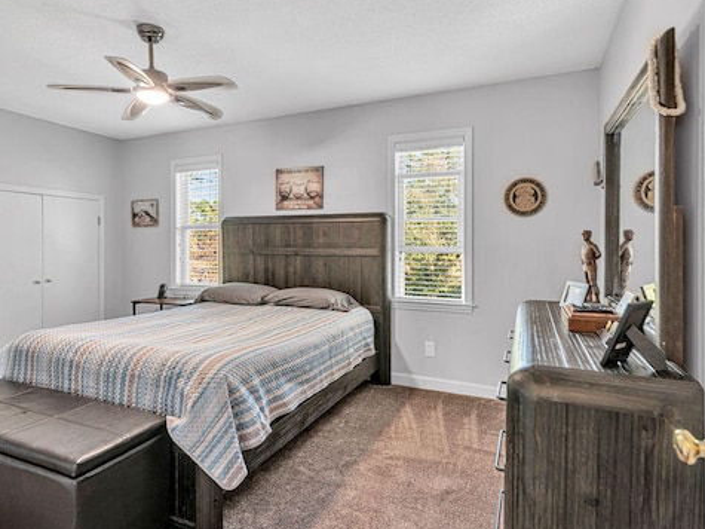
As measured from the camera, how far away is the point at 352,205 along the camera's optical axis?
14.0 feet

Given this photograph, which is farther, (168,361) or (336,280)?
(336,280)

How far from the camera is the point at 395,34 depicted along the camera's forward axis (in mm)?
2858

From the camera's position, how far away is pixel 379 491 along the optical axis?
238 cm

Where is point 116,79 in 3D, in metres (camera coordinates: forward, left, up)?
(3.42, 1.86, 1.45)

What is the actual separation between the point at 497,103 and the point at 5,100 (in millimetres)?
4320

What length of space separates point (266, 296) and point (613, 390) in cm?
327

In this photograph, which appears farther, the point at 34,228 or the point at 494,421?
the point at 34,228

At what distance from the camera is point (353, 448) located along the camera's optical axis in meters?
2.85

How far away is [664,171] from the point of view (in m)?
1.52

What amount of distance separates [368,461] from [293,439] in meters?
0.49

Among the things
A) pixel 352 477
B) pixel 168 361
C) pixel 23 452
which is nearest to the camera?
pixel 23 452

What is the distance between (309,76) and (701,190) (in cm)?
281

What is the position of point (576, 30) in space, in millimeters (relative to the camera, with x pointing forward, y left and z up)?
(2875, -1366, 1436)

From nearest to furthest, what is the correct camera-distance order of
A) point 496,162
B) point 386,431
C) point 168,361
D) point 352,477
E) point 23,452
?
point 23,452 < point 168,361 < point 352,477 < point 386,431 < point 496,162

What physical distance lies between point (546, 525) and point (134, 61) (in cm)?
349

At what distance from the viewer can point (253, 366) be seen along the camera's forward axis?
7.36 ft

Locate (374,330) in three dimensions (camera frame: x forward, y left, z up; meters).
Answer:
(4.08, -0.19, -0.59)

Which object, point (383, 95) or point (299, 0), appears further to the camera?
point (383, 95)

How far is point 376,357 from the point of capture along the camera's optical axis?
4096 millimetres

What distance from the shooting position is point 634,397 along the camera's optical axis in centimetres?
120

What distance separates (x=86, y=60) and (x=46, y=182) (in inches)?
82.1

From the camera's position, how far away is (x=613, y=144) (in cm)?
267
